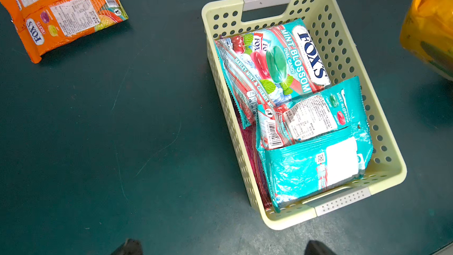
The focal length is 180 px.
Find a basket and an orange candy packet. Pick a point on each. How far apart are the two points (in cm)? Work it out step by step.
Basket: pixel (319, 12), depth ≈ 29.5 cm
Orange candy packet: pixel (52, 21), depth ≈ 27.9 cm
Gap in the image plane ≈ 42.8 cm
Depth gap = 29.5 − 27.9 = 1.6 cm
Straight-line distance = √(gap in the image plane² + depth gap²) = √(42.8² + 1.6²) = 42.8 cm
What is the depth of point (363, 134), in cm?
24.7
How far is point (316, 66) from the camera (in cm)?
26.0
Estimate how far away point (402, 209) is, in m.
0.312
